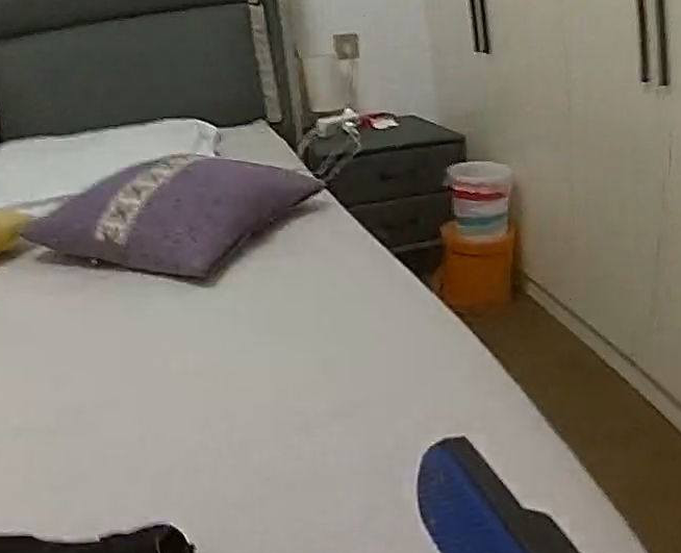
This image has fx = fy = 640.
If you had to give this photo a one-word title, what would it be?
Bedroom
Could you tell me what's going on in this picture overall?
This is a bedroom seen from above a bed with a white sheet and a dark padded headboard, with a purple cushion lying near the white pillow. Beside the bed are a dark chest of drawers with a lamp and cables on top, a striped tub stacked on an orange container, and tall pale cupboards. A blue and black object pokes in at the bottom.
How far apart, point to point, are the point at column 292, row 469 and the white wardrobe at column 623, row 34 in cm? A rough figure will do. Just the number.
128
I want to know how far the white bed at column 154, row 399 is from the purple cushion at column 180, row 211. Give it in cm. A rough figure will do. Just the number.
40
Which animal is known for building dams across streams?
The beaver
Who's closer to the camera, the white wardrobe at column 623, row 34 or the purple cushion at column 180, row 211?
purple cushion
